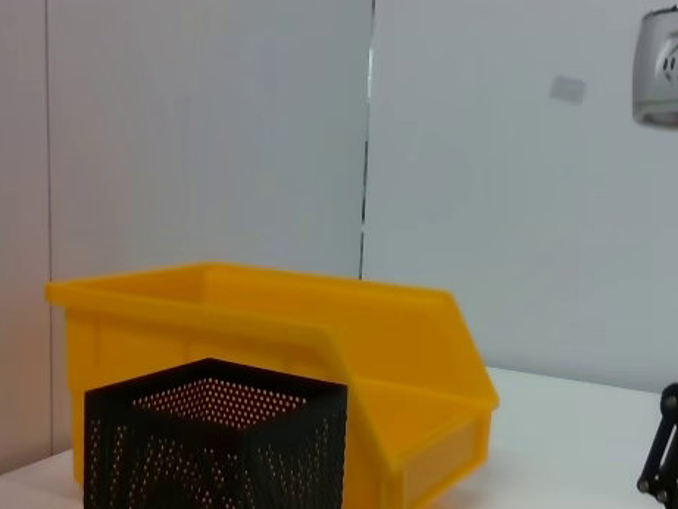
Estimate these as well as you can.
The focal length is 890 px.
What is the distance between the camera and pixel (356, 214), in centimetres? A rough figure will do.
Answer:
92 centimetres
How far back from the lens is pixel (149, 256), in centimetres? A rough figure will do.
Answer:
65 centimetres
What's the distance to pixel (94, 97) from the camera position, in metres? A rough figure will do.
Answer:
0.59 metres
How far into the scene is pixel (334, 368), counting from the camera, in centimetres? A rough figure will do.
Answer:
41 centimetres
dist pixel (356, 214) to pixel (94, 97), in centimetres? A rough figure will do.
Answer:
37 centimetres
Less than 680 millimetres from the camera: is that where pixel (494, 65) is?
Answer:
no
